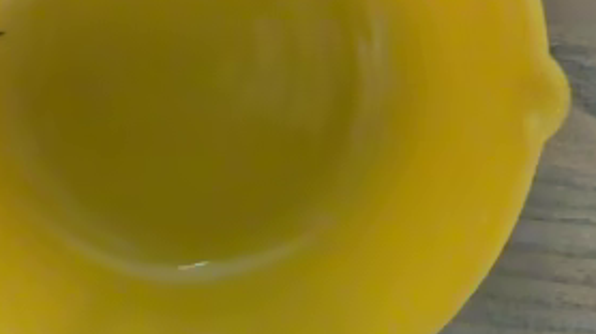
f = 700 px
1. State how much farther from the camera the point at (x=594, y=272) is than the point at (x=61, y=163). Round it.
3 centimeters
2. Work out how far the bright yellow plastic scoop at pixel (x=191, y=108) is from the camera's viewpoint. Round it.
9 centimeters
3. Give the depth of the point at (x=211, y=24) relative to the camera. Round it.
8 centimeters
